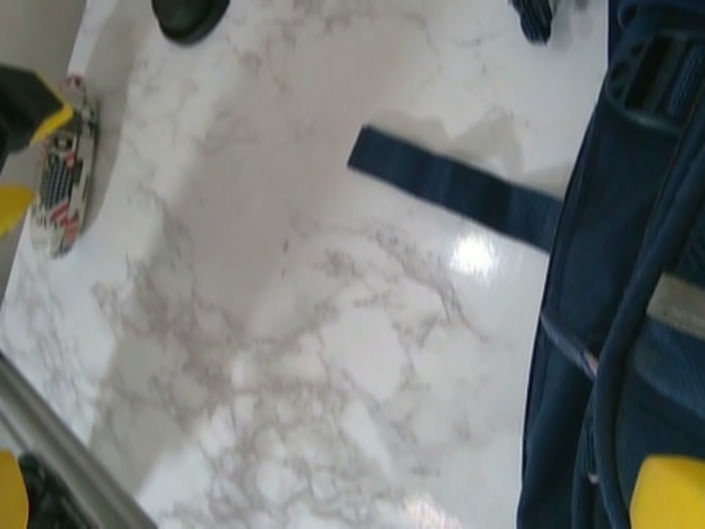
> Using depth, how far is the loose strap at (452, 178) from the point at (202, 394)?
22.0 cm
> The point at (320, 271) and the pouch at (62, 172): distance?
28.9 cm
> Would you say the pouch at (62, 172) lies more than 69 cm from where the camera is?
No
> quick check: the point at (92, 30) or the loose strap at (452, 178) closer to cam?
The loose strap at (452, 178)
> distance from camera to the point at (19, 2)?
60.4 cm
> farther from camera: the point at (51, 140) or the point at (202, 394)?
The point at (51, 140)
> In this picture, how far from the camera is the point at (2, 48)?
60.6 cm
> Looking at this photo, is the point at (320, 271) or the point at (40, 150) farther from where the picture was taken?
The point at (40, 150)
